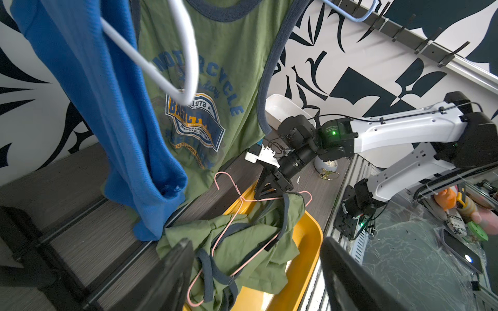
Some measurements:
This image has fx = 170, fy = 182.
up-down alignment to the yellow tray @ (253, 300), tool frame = 16 in down
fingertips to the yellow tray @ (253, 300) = 17 in
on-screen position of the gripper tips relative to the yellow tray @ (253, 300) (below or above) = above
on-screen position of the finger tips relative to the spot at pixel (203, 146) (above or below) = below
